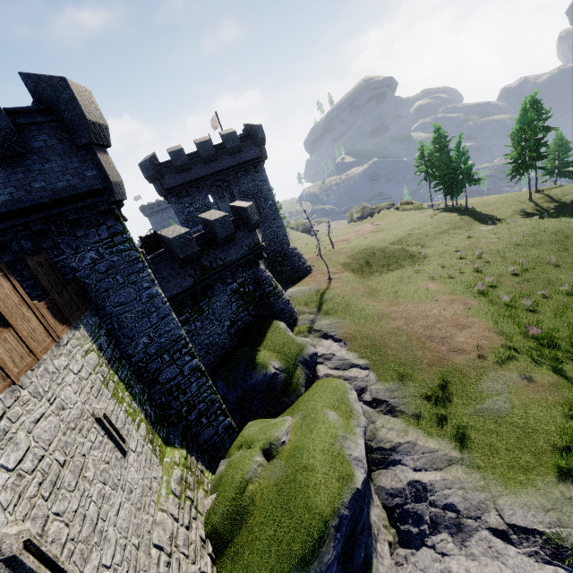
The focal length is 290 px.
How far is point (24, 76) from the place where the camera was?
8508 mm

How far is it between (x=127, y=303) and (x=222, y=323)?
373 inches

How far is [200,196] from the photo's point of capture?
27.7 meters

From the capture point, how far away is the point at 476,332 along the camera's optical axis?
52.4ft

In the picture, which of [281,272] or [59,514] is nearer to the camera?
[59,514]

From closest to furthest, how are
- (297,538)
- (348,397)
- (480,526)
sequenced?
1. (297,538)
2. (480,526)
3. (348,397)

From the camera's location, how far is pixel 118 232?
10.6 meters

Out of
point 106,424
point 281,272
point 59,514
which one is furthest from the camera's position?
point 281,272

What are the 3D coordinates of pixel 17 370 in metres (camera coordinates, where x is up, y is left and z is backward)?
(-1.67, 5.37, -5.72)

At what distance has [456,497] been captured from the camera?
10.1 metres

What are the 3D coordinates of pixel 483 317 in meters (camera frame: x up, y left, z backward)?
(-1.89, -12.05, -17.48)

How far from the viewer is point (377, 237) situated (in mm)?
41312

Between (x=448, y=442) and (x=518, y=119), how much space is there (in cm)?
4997

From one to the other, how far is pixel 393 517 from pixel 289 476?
191 inches

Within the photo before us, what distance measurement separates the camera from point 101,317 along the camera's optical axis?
33.7ft

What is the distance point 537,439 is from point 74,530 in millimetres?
13876

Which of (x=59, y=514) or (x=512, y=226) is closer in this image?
(x=59, y=514)

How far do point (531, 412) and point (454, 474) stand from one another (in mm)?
3884

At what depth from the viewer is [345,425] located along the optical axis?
495 inches

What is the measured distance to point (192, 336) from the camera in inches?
725

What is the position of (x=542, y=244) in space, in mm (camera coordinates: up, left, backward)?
(3835, -23545, -26391)

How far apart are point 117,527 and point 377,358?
14454 mm

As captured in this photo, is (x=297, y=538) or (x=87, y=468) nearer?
(x=87, y=468)
